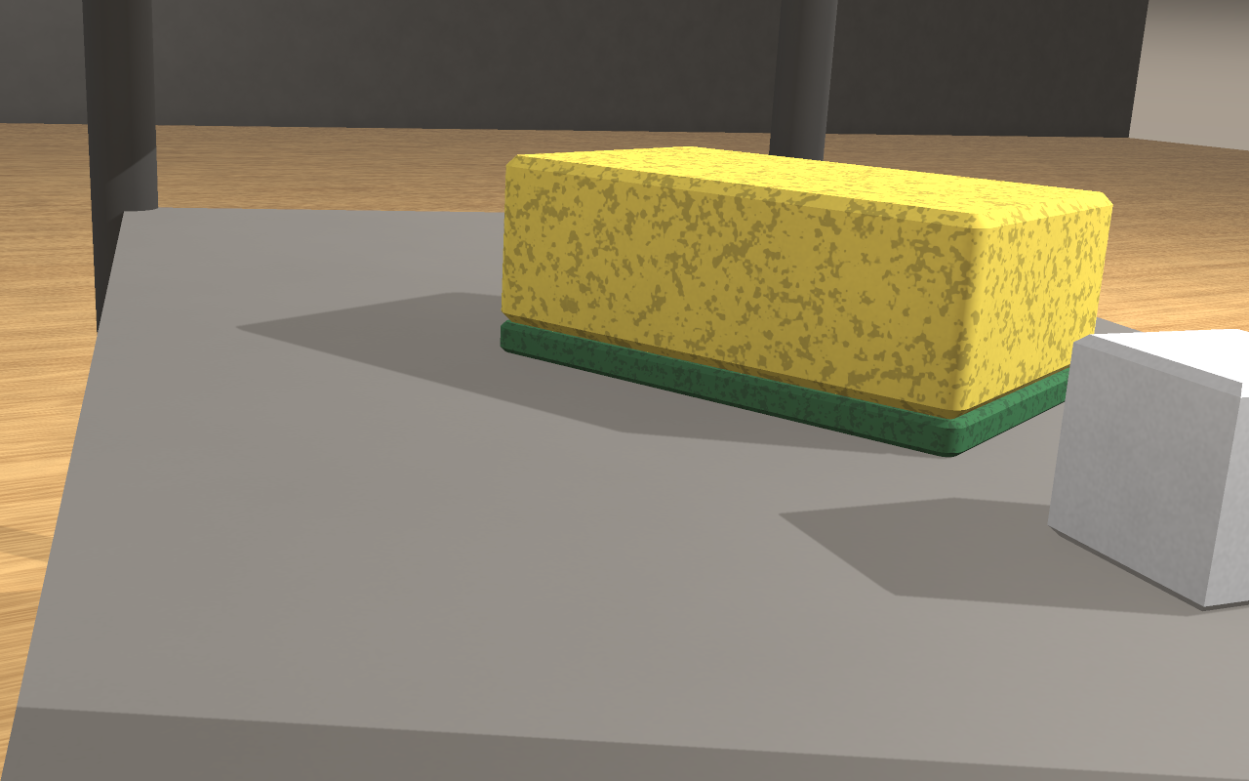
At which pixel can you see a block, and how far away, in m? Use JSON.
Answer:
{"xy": [1159, 460], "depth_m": 0.162}

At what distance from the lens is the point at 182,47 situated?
10.657ft

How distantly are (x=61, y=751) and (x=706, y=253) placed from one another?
0.473ft

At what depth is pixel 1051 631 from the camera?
0.15 metres

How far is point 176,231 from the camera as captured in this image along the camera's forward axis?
1.281 feet

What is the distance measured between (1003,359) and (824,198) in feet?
0.13

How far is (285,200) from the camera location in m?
2.04

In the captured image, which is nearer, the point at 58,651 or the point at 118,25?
the point at 58,651

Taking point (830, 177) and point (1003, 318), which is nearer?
point (1003, 318)

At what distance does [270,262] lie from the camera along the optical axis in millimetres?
351

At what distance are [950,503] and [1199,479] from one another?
0.136ft

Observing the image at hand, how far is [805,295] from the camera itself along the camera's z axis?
0.731ft

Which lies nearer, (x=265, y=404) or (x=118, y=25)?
(x=265, y=404)

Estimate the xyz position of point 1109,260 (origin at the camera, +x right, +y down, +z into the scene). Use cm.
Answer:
(68.8, -18.5, 191.3)

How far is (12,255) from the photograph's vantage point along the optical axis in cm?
147.4

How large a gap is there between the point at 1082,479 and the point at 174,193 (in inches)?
80.26

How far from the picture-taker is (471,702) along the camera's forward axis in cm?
12.7

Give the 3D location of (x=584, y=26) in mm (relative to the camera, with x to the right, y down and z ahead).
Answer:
(-115, -1030, 3824)
